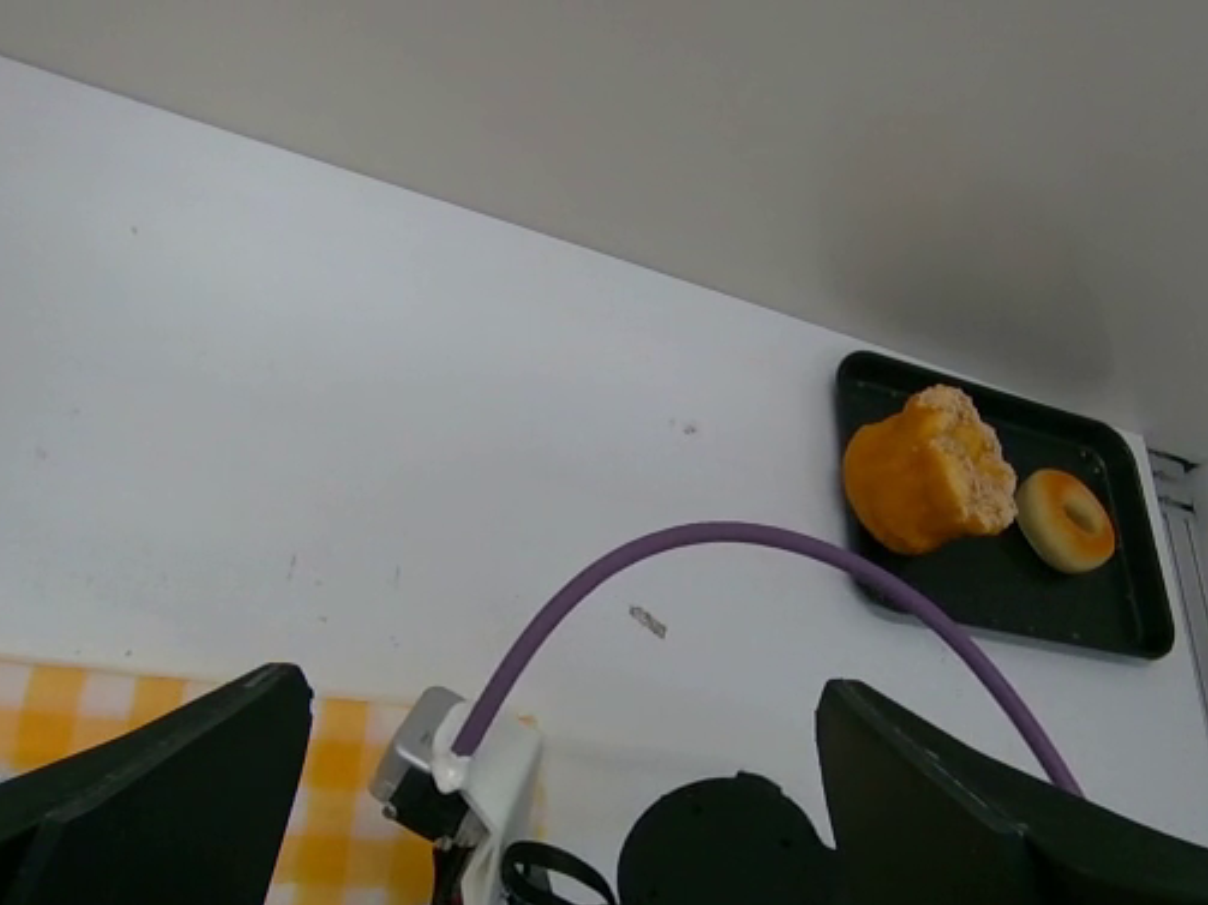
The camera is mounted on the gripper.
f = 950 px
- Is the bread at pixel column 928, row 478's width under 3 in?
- Nope
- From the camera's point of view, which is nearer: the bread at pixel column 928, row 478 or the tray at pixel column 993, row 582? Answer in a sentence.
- It looks like the bread is nearer.
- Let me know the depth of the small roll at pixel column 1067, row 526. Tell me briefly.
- About 32.4 in.
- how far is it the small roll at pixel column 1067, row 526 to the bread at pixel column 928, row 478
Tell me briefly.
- About 8.4 in apart.
